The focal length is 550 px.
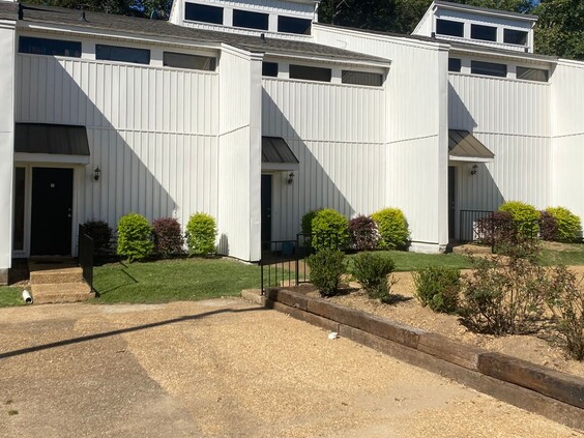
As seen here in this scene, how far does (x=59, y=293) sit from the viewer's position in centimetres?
1030

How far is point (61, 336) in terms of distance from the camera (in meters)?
7.51

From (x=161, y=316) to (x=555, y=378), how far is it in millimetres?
5960

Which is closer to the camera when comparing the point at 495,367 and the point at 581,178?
the point at 495,367

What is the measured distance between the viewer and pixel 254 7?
2101 centimetres

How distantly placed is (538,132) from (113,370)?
17.2 meters

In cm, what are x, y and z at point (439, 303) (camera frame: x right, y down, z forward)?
(188, 108, 720)

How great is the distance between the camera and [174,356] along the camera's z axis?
258 inches

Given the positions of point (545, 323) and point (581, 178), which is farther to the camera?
point (581, 178)

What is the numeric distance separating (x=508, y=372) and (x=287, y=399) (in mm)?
1978

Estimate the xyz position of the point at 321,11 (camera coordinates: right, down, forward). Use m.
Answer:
(1.88, -13.24, 34.92)

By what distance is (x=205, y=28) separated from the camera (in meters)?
20.4

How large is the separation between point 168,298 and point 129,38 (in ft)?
25.2

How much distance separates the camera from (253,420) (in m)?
4.66

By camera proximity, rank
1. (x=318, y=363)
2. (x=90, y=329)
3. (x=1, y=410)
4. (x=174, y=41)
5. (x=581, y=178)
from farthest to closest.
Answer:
1. (x=581, y=178)
2. (x=174, y=41)
3. (x=90, y=329)
4. (x=318, y=363)
5. (x=1, y=410)

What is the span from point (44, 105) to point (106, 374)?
988 cm

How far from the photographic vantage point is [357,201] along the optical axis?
56.1ft

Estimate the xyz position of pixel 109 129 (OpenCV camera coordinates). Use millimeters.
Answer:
(-4776, -2326, 14193)

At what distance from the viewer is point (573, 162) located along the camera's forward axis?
18.3 m

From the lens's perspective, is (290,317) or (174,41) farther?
(174,41)

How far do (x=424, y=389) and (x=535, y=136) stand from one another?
15.9 meters

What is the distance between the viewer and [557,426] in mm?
4449

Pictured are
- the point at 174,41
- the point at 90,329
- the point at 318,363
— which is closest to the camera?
the point at 318,363
